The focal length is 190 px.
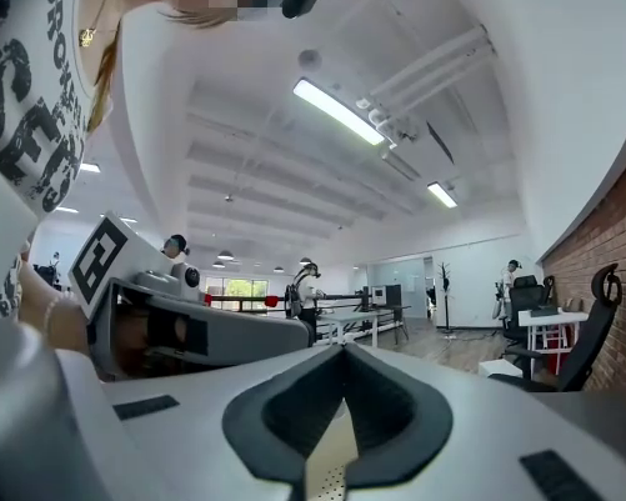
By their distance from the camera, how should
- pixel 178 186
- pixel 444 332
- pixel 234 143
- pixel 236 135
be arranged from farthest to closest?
pixel 178 186
pixel 444 332
pixel 234 143
pixel 236 135

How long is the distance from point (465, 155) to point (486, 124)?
0.773 meters

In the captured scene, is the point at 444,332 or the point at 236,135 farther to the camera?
the point at 444,332

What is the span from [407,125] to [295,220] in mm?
4689

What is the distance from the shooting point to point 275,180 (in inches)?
160.76

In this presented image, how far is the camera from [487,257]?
3.230 meters

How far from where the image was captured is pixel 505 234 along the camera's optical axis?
291.6cm

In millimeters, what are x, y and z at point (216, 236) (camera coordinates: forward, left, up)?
(6488, 3427, 486)

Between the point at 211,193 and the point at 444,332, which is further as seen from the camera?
the point at 211,193

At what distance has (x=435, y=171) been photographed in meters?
2.349

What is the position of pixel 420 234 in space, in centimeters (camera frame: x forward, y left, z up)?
(481.6, -306.0, 48.0)

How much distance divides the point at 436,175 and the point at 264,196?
4.176 m

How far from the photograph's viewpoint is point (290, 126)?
2612 millimetres

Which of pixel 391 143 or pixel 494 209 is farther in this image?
pixel 494 209

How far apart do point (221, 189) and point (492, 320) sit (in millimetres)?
7211

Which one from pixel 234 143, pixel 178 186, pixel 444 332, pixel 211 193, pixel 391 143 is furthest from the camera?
pixel 211 193

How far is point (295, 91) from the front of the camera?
1510mm

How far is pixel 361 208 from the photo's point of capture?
5.400m

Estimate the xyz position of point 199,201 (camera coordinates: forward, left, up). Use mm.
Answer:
(5073, 3295, 1382)

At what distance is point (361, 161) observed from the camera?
3.292 metres

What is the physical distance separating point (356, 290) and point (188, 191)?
549.8cm

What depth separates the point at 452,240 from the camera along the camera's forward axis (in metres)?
4.013

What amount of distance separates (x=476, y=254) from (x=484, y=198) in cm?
142.5
